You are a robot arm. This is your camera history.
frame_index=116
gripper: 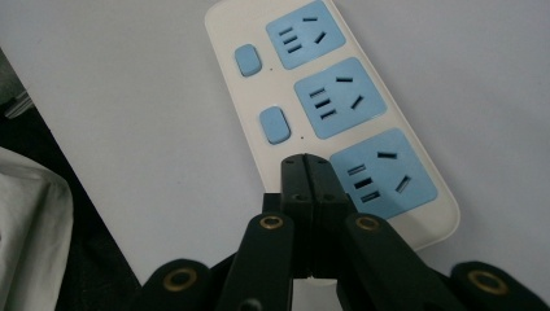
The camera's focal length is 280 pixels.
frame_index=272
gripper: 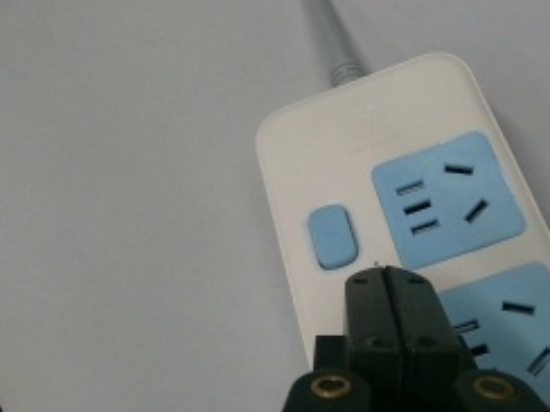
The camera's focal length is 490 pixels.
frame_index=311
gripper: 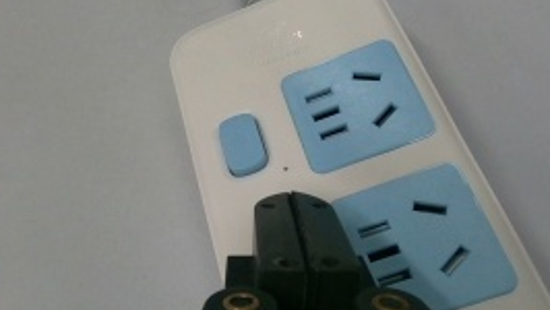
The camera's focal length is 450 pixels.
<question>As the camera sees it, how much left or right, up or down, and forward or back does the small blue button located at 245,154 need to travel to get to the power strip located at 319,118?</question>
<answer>2.1 cm to the right, 1.0 cm up, 0.0 cm back.</answer>
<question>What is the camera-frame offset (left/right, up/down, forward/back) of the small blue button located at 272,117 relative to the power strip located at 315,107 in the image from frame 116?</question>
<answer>2.1 cm to the left, 0.4 cm down, 0.3 cm forward.</answer>
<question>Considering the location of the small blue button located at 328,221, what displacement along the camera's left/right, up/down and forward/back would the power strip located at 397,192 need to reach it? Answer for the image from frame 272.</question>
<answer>2.0 cm to the left, 0.8 cm down, 0.0 cm forward.</answer>
